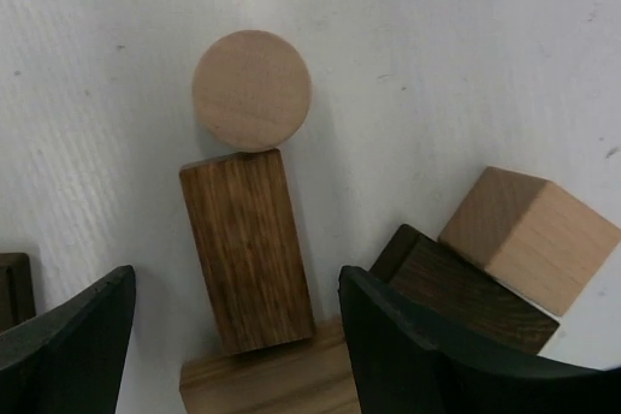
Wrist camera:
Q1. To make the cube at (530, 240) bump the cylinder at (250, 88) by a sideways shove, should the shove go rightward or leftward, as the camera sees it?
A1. leftward

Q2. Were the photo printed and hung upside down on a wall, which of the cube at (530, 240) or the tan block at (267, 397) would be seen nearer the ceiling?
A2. the tan block

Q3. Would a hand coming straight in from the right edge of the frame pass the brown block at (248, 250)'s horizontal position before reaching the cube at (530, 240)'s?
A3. no

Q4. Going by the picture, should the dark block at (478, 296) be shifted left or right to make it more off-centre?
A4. right

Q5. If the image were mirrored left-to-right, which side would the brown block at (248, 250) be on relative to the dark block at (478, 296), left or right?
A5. right

